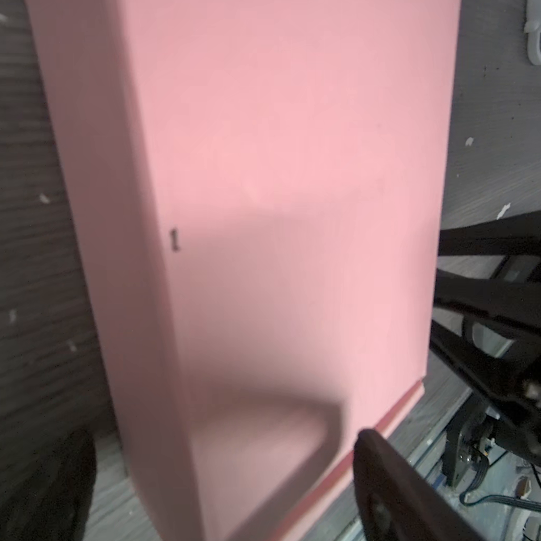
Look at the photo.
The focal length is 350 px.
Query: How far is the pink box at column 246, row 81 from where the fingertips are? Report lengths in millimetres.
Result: 85 millimeters
